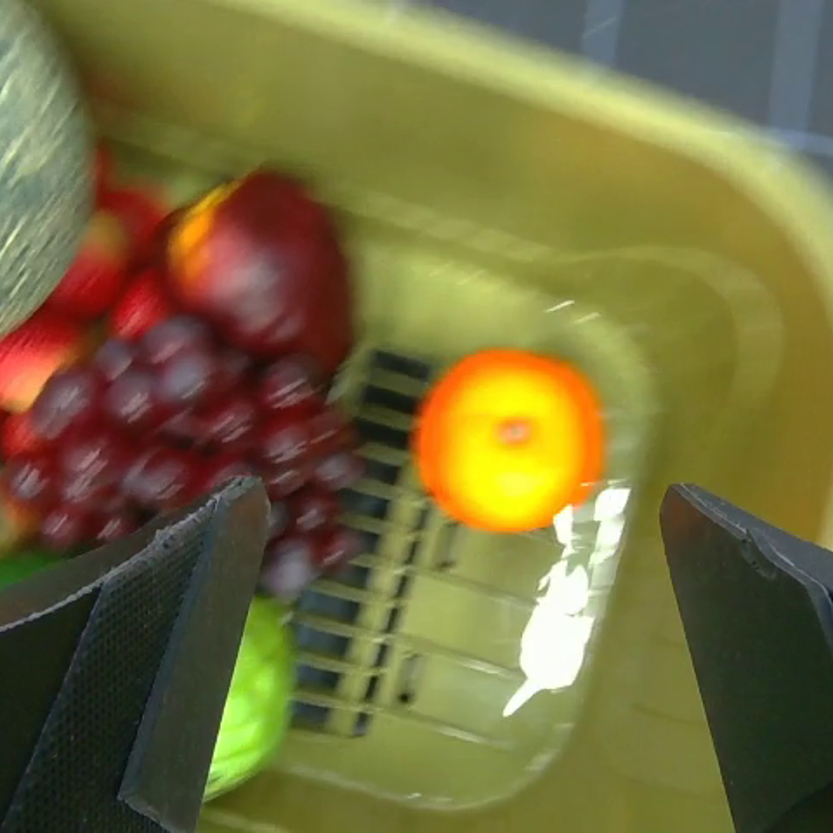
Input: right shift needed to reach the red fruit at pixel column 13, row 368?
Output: no
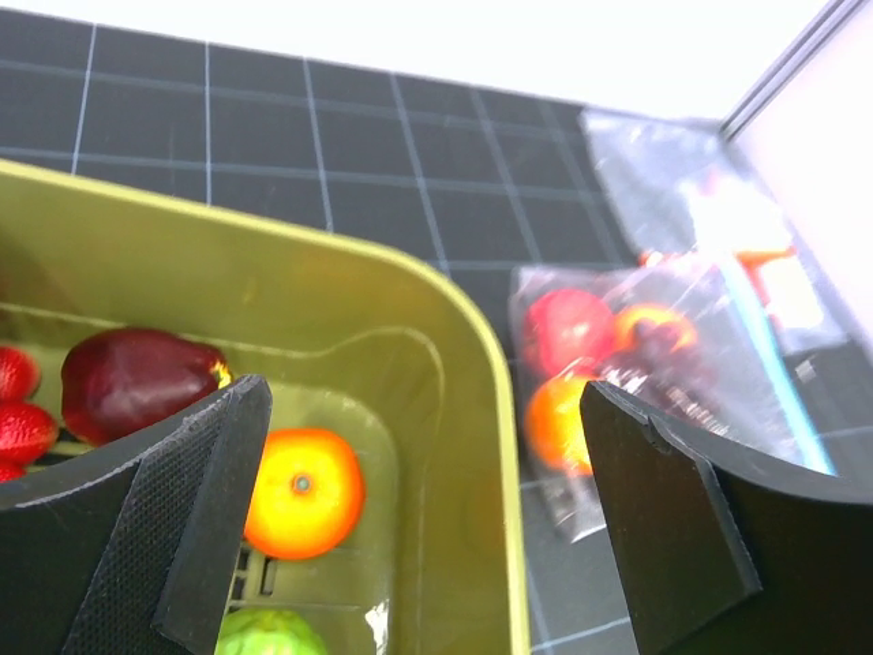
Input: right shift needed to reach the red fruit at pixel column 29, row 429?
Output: no
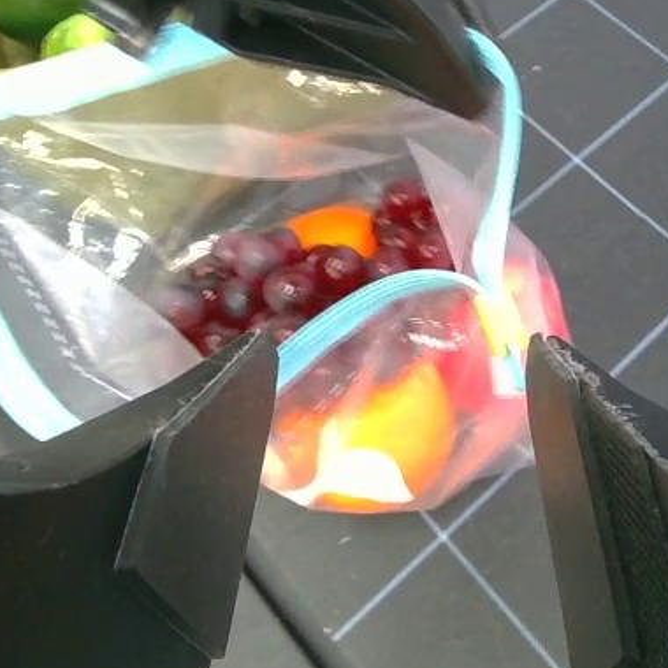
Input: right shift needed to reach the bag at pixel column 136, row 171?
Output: no
